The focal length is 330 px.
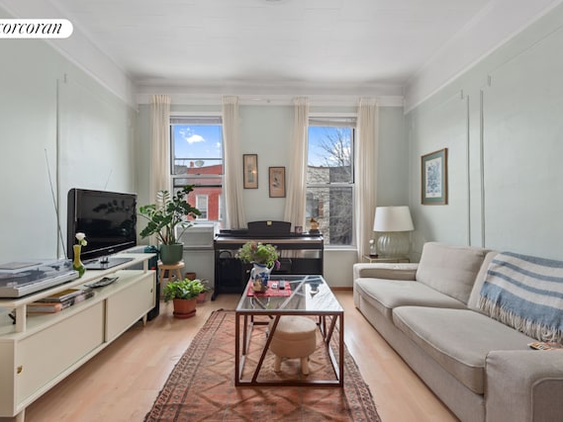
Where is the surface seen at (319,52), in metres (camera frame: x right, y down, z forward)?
(0.43, -1.81, 3.72)

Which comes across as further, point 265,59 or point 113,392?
point 265,59

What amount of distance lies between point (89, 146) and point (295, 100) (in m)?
2.69

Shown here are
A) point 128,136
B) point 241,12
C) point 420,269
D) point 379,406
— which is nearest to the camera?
point 379,406

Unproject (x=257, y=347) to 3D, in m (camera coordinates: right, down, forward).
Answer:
(-0.20, 1.15, 2.75)

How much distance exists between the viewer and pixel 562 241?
2.16 meters

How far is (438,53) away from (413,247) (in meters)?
2.42

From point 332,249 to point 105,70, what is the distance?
3.70m

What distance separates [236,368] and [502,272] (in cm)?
199

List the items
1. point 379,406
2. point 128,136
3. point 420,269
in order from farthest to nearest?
1. point 128,136
2. point 420,269
3. point 379,406

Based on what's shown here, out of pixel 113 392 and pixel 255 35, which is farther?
pixel 255 35

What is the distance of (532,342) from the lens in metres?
1.85

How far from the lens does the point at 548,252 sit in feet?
7.45

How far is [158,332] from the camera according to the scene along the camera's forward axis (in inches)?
124

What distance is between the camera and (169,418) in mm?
1822

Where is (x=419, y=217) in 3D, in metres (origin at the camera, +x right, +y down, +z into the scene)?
(1.83, 0.09, 4.32)

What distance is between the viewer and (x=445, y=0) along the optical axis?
2.78m

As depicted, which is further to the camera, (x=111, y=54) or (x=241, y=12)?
(x=111, y=54)

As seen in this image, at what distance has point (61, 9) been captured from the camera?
2884 mm

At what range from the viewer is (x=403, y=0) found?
2.78 m

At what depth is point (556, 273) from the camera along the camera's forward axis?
196 cm

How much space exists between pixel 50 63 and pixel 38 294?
6.87 ft

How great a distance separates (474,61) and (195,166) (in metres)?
3.62
